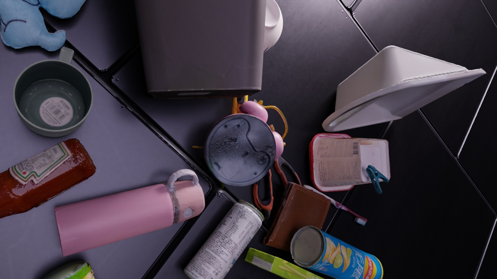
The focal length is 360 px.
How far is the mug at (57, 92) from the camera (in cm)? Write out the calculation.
Opposite edges: (35, 62), (71, 133)
Real size across the line of sight: about 10.1 cm
Apparent size = sqrt((71 - 35)^2 + (133 - 62)^2) = 80 px
Depth = focal length * real size / apparent size = 360 * 10.1 / 80 = 45.5 cm
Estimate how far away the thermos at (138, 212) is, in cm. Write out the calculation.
Opposite edges: (59, 233), (202, 189)
Real size across the line of sight: about 21.1 cm
Apparent size = sqrt((202 - 59)^2 + (233 - 189)^2) = 150 px
Depth = focal length * real size / apparent size = 360 * 21.1 / 150 = 50.6 cm
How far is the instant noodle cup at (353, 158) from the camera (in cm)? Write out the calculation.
Opposite edges: (309, 162), (389, 162)
Real size across the line of sight: about 15.3 cm
Apparent size = 389 - 309 = 80 px
Depth = focal length * real size / apparent size = 360 * 15.3 / 80 = 68.8 cm
